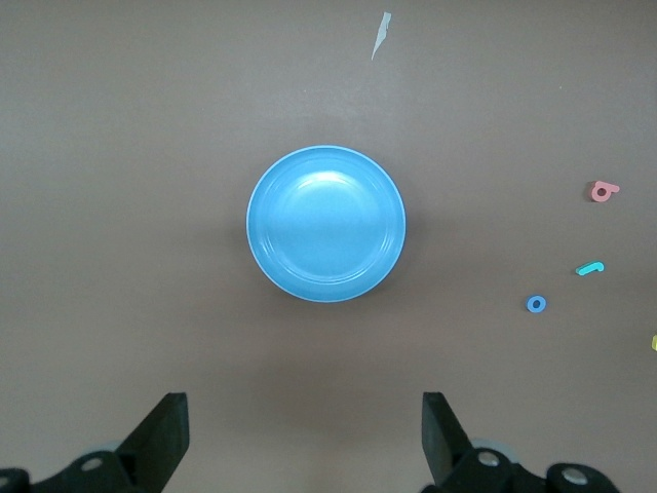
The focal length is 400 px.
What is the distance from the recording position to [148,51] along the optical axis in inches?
18.78

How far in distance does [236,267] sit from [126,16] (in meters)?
0.329

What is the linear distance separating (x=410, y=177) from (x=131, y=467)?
452 mm

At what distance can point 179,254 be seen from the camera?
1.745 feet

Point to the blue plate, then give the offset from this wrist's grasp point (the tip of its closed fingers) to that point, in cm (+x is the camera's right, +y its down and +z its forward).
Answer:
[325, 225], offset (0.3, -9.5, 35.0)

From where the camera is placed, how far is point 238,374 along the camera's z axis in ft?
1.868

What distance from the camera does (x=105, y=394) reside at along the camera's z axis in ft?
1.901

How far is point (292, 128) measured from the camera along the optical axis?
1.625 feet

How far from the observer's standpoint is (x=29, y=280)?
1.780ft

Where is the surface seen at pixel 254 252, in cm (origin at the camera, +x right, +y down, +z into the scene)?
(-9.8, 0.1, 50.2)

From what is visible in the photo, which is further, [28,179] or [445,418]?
[28,179]

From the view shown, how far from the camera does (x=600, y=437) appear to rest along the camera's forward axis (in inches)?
23.12

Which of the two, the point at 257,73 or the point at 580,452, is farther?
the point at 580,452

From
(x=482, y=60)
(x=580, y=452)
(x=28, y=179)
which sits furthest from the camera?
(x=580, y=452)

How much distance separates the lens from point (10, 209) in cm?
52.1

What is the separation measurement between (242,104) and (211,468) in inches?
20.99

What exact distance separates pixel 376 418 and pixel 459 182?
356 mm

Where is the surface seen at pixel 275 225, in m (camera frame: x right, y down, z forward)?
(-0.072, -0.033, 0.514)
